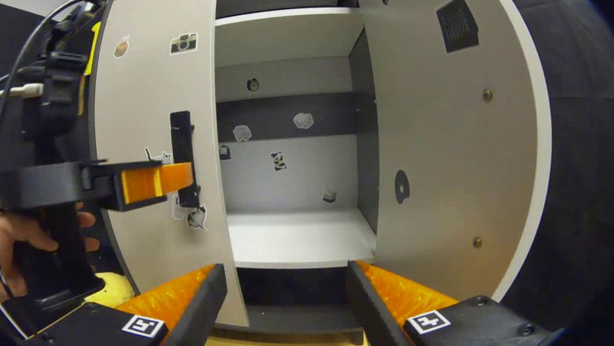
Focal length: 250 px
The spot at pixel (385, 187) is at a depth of 30.7 centimeters.
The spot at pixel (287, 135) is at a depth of 59.8 centimeters.
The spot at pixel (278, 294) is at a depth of 52.9 centimeters.
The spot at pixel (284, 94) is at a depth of 58.1 centimeters.
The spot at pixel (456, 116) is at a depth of 13.8 centimeters.
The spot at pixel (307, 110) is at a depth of 58.7 centimeters.
